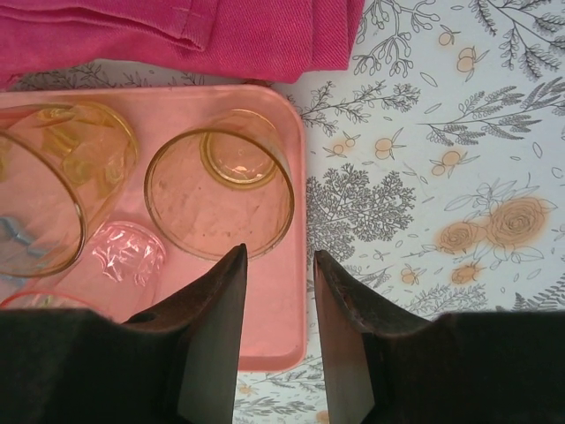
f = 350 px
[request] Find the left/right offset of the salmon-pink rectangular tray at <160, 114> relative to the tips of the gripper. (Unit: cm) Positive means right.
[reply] -8.0
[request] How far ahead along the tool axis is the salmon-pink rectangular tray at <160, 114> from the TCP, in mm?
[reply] 111
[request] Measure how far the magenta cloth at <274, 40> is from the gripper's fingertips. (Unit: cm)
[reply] 11.6
